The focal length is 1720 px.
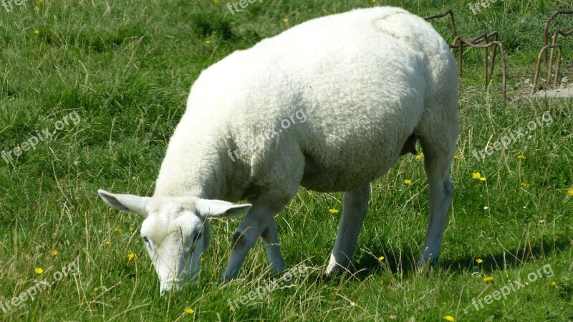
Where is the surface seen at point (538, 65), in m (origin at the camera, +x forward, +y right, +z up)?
(16.44, 2.41, 0.91)

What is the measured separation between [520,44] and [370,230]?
7.25m

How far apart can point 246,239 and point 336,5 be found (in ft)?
34.5

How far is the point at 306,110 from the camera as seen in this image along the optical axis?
1047 centimetres

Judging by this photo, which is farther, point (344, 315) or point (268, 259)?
point (268, 259)

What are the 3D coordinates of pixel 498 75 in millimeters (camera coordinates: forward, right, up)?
(18609, 2288, 922)

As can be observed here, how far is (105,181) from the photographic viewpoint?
14.1m

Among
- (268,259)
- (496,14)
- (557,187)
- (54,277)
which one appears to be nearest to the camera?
(54,277)

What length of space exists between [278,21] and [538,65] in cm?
418

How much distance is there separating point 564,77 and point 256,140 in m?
8.80

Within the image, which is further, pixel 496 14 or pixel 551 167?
pixel 496 14

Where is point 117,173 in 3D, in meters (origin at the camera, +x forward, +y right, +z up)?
(14.28, -1.40, -0.11)

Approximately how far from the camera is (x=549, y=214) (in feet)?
43.1

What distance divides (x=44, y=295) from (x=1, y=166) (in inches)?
222

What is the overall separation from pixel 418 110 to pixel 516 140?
353 cm

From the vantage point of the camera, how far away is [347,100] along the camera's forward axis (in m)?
10.7

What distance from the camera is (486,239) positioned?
12.6m

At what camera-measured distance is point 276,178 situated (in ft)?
33.3

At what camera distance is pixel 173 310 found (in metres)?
8.83

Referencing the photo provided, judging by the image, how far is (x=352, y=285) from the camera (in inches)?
432

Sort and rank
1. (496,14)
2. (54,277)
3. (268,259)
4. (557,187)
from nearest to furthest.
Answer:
(54,277) < (268,259) < (557,187) < (496,14)

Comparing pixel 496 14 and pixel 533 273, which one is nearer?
pixel 533 273

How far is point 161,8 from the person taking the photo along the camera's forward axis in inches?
776
